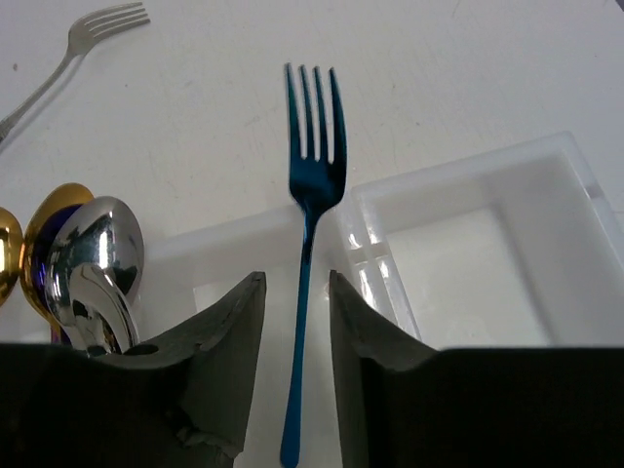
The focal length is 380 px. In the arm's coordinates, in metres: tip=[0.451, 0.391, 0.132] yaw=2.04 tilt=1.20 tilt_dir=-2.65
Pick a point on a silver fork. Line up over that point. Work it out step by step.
Silver fork: at (109, 21)
Spot straight below the gripper: (308, 315)
Error right in the image ≈ -0.177 m
Error up in the image ≈ 0.249 m
Image right, in the arm's axes = (cos(yaw), sin(yaw)) = (cos(2.04), sin(2.04)) = (-0.452, 0.892)
Image up, in the arm's axes = (-sin(yaw), cos(yaw)) = (-0.892, -0.452)
Move = error right × image right + error up × image up = -0.177 × (-0.452, 0.892) + 0.249 × (-0.892, -0.452) = (-0.142, -0.270) m
Goal = tip + move = (0.451, 0.391) + (-0.142, -0.270) = (0.309, 0.121) m
Length of the move = √((-0.142)² + (-0.270)²) = 0.305 m
Already lined up (within 0.02 m)? 0.305 ≥ 0.02, so no
